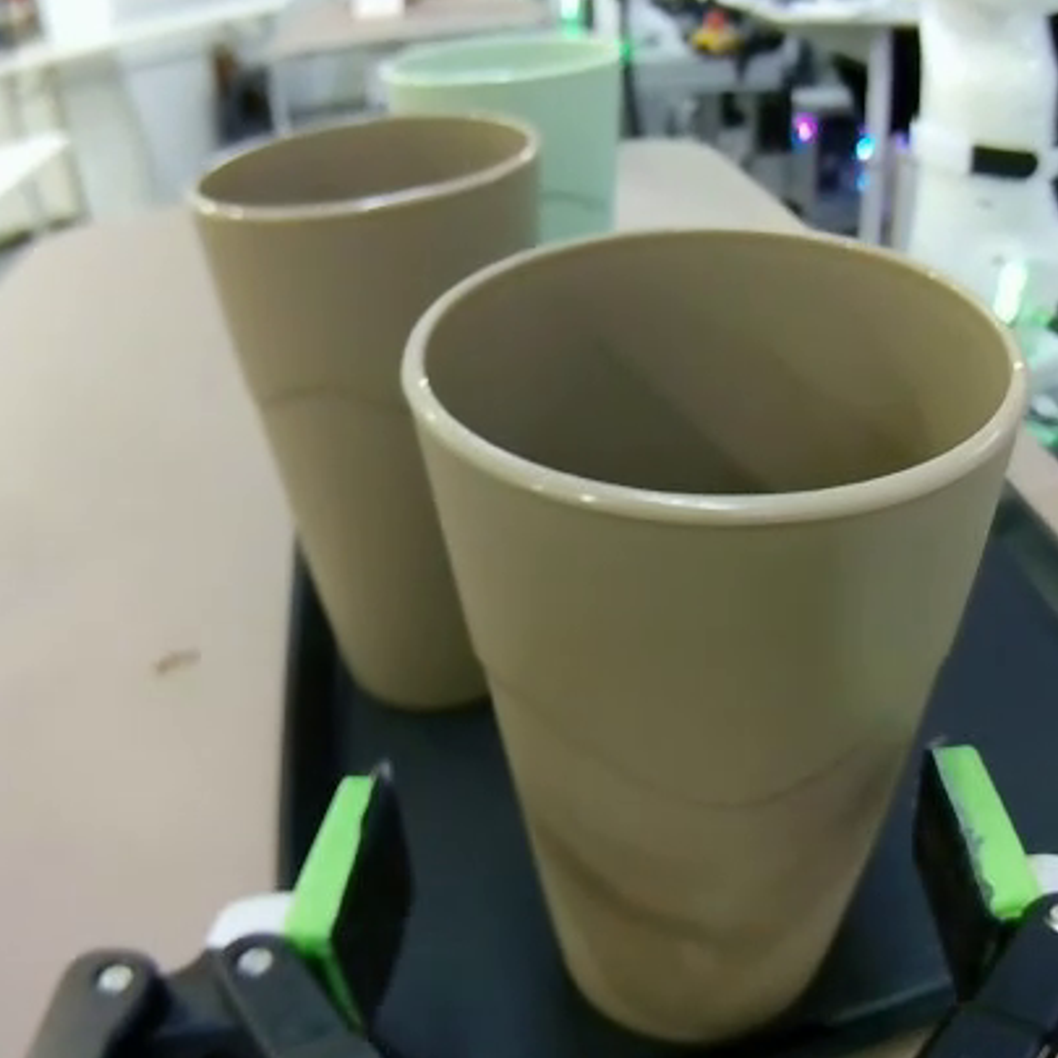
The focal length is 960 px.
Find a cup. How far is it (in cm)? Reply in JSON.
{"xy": [335, 228], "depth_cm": 18.5}
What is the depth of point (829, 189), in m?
2.920
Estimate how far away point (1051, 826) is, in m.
0.227
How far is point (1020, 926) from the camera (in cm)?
8.9
